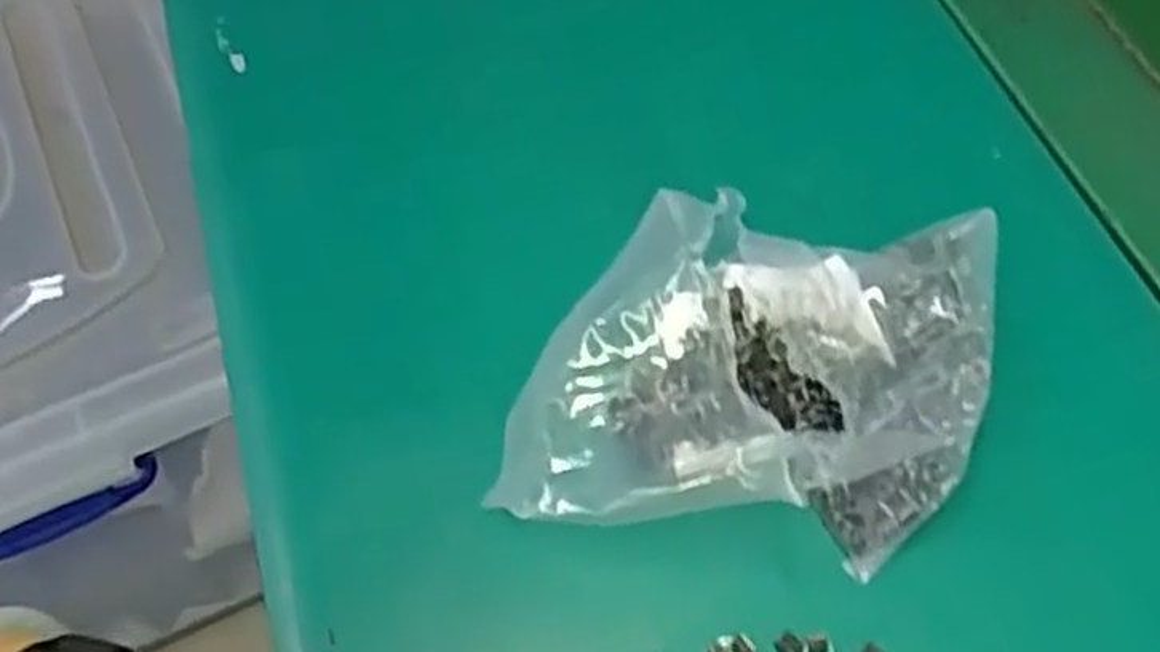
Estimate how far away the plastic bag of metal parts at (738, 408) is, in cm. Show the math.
Edge pixels: (514, 402), (988, 402)
True span ≈ 14.4 cm
Span in pixels = 988 - 514 = 474 px
Focal length ≈ 1190 px
Depth = focal length * true span / span in pixels = 1190 * 14.4 / 474 = 36.2 cm
